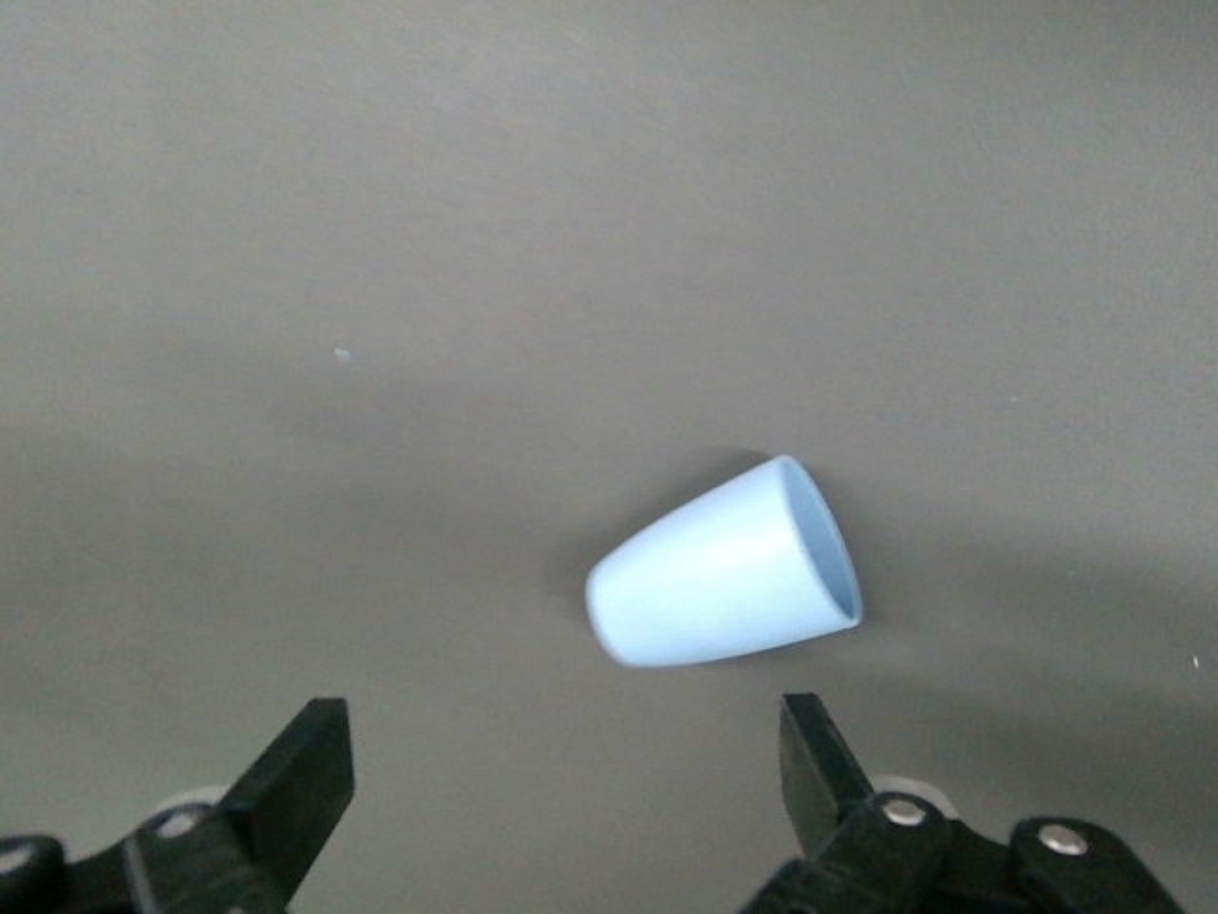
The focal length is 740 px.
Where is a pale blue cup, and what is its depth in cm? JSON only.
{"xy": [743, 572], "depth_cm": 29.5}
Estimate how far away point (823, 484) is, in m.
0.35
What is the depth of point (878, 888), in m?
0.09
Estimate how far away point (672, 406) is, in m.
0.36
